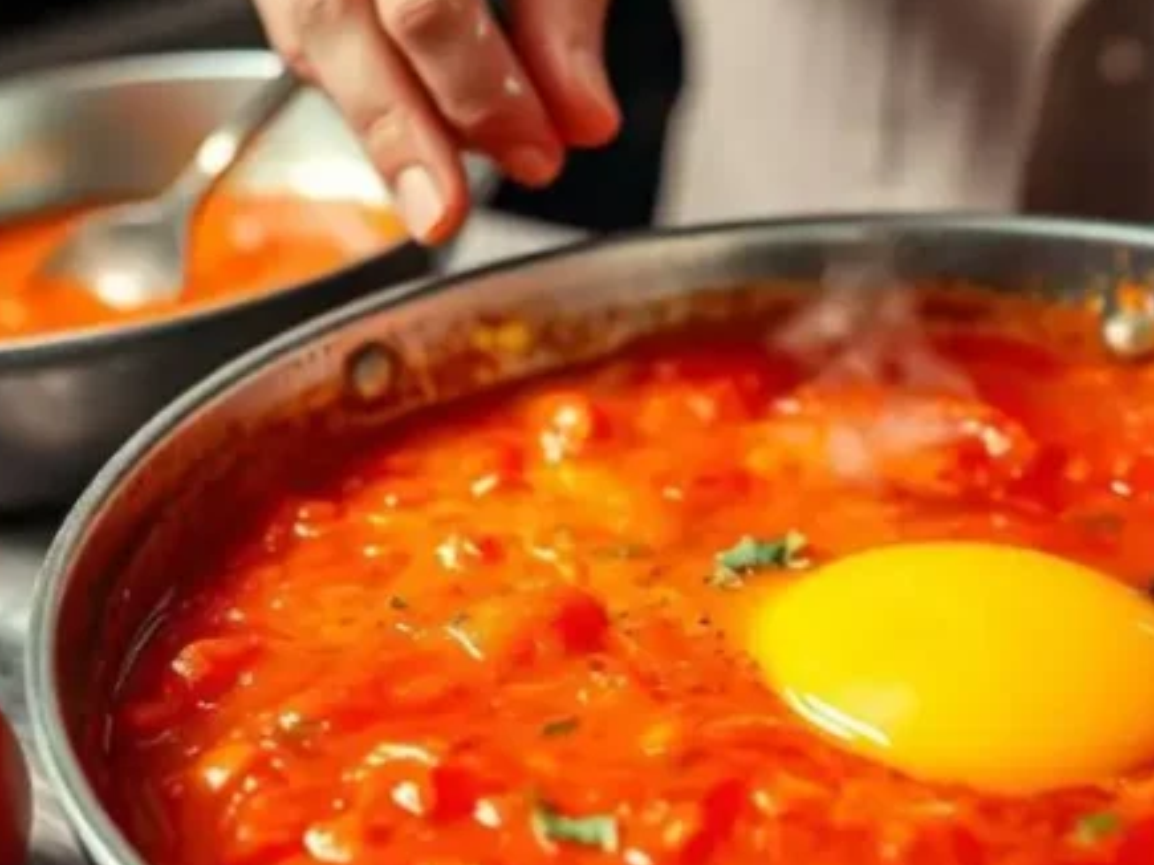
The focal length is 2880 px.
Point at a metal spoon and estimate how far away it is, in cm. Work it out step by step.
Position in the image: (165, 218)
Opposite edges: (88, 290), (298, 78)
Size in pixels = sqrt((298 - 88)**2 + (290 - 78)**2) = 298 px
Real size ~ 8.5 cm
Distance = focal length * real size / size in pixels = 2880 * 8.5 / 298 = 82.1 cm
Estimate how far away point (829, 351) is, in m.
0.725
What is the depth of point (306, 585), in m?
0.650
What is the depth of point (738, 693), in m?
0.611
